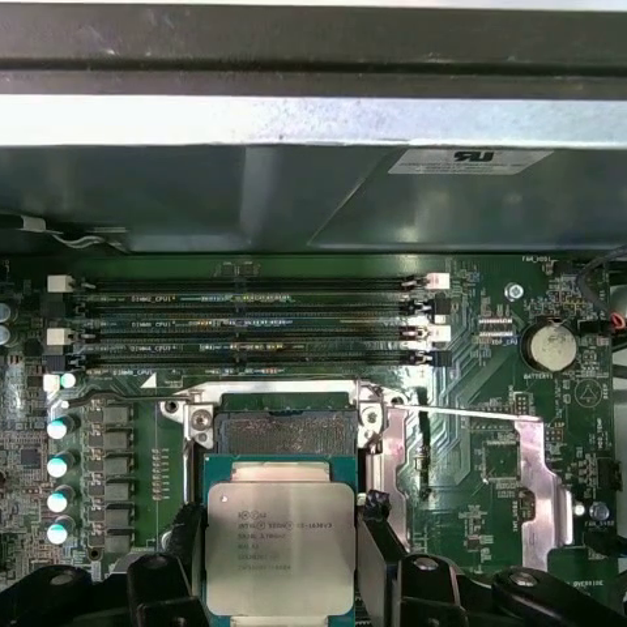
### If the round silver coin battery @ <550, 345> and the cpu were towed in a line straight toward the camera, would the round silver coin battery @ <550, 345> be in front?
No.

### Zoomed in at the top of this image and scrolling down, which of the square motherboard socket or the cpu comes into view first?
The square motherboard socket.

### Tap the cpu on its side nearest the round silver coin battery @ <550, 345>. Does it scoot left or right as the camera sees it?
Left.

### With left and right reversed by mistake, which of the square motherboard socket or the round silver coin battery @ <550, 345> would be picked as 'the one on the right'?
The square motherboard socket.

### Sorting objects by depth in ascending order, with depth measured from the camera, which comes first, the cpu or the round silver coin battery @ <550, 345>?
The cpu.

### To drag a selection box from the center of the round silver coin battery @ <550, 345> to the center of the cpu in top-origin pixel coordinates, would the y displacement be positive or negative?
Positive.

